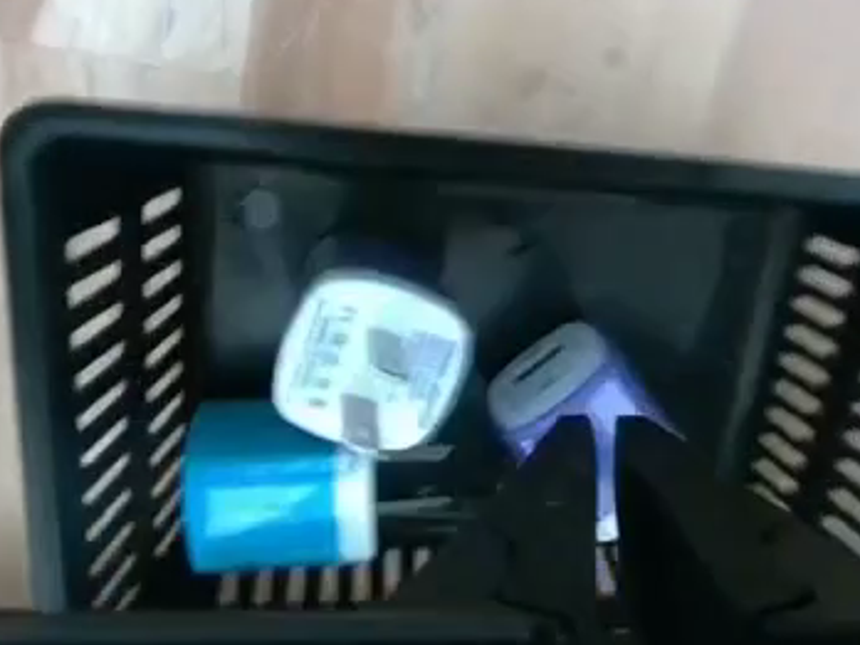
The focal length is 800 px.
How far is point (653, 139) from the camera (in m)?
0.170
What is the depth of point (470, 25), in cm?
15.5
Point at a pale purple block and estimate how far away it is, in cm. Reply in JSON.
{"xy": [557, 384], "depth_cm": 16.5}
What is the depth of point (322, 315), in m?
0.133
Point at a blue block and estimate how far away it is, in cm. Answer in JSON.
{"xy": [280, 515], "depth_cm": 14.8}
